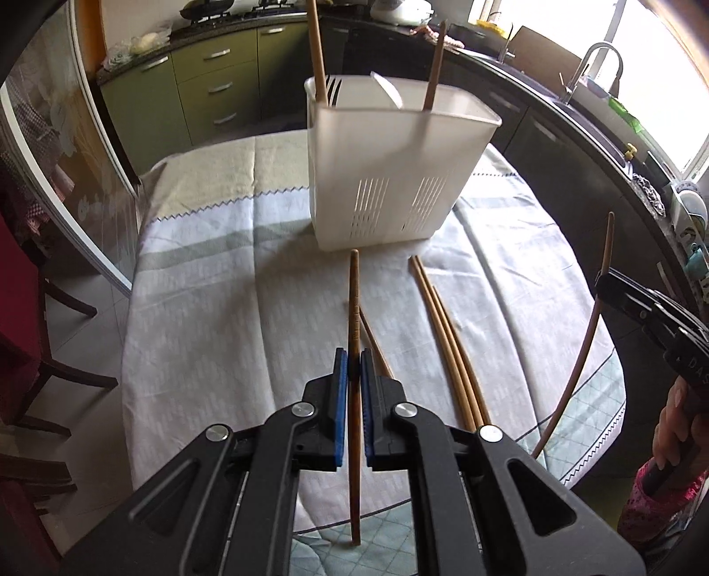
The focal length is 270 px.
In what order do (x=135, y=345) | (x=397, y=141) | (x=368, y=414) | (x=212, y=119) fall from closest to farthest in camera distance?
1. (x=368, y=414)
2. (x=397, y=141)
3. (x=135, y=345)
4. (x=212, y=119)

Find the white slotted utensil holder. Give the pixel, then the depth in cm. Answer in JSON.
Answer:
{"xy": [399, 177], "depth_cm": 19.5}

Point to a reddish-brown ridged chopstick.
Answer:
[353,306]

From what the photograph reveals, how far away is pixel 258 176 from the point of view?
0.316 metres

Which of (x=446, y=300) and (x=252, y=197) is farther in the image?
(x=252, y=197)

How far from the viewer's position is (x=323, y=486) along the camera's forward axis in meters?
0.175

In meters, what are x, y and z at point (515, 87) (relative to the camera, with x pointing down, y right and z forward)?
(-0.654, 0.524, 0.573)

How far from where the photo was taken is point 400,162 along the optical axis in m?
0.181

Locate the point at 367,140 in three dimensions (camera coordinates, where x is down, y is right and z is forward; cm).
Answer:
(-9.6, 1.0, 15.6)

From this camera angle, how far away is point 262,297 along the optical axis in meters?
0.243

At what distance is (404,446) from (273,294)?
201 millimetres

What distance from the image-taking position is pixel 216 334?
221mm

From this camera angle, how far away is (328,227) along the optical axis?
0.236 m

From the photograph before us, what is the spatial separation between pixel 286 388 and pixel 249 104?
5.612 feet

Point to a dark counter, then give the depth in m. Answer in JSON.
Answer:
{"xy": [554, 111], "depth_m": 0.519}

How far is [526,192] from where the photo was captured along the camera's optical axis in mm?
376

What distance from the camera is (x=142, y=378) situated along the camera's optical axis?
0.190 meters

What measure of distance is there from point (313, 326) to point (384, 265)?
0.311 feet

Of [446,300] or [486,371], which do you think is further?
[446,300]

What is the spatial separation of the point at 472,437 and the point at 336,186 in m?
0.179
